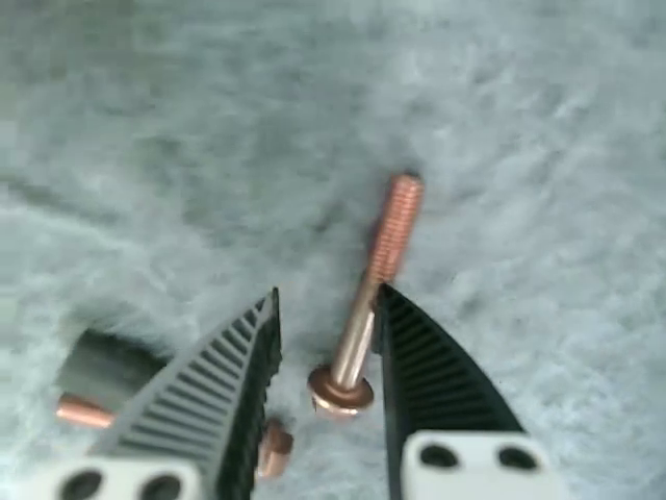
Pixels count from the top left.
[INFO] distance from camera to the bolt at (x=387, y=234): 12.4 cm
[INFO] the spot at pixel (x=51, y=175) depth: 12.3 cm
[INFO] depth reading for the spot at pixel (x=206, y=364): 9.8 cm
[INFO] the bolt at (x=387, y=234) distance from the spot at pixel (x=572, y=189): 4.9 cm
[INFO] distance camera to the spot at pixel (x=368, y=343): 13.8 cm
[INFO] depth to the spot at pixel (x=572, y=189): 12.1 cm
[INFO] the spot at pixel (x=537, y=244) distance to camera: 12.8 cm
